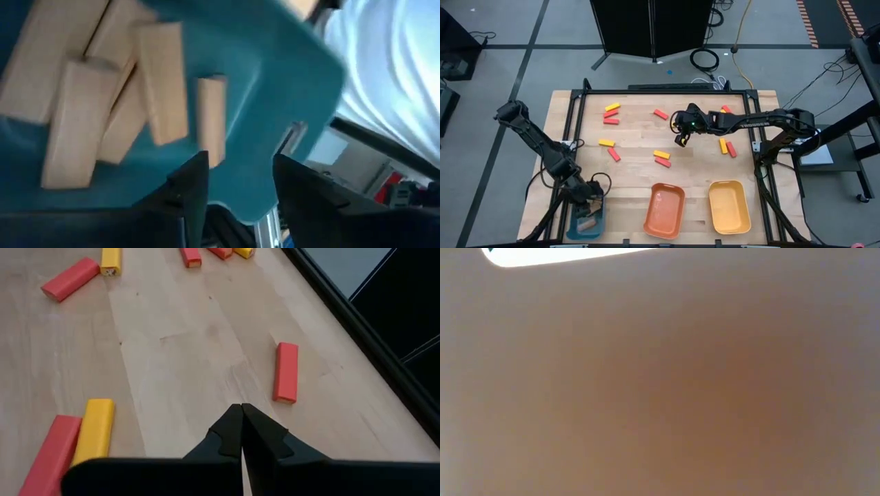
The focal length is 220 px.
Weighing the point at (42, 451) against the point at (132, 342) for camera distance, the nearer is the point at (42, 451).
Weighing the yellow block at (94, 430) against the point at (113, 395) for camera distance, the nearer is the yellow block at (94, 430).
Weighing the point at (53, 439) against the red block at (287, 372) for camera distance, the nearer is the point at (53, 439).
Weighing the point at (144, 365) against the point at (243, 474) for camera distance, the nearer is the point at (243, 474).
